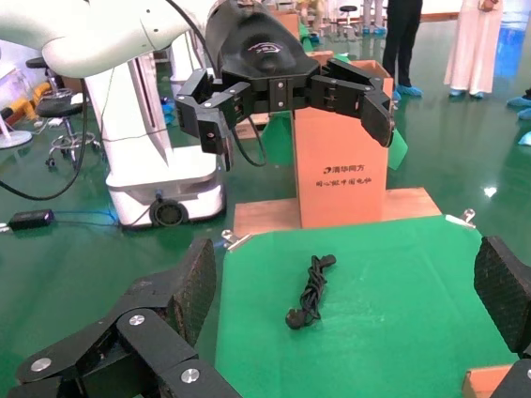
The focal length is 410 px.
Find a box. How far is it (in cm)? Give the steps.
Position in the image: (340, 155)
Edges: (296, 168), (387, 164)
Span in the image = sqrt((387 - 296)^2 + (168 - 164)^2) = 91 px
Actual span ≈ 41.8 cm
Depth = focal length * actual span / span in the image = 410 * 41.8 / 91 = 188.3 cm
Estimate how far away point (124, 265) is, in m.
2.116
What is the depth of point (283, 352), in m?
0.704
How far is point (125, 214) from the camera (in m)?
2.270
